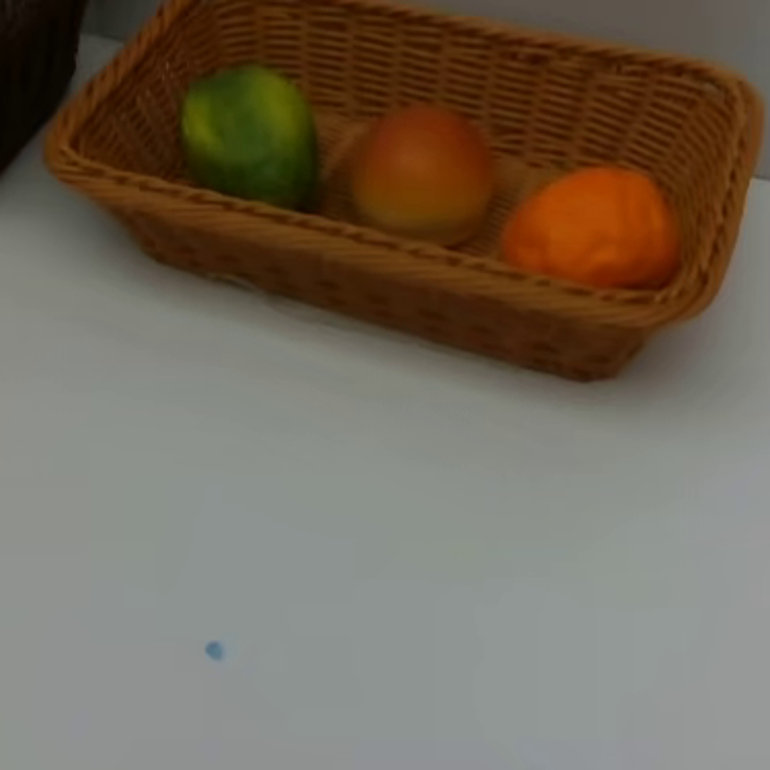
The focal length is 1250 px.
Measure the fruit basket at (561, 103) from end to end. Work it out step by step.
True span ~ 28.1 cm
Endpoints: (91, 83), (734, 244)
Span in pixels = sqrt((734 - 91)**2 + (244 - 83)**2) = 663 px
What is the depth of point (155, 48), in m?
0.57
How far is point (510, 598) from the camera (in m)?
0.46
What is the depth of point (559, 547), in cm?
47.7
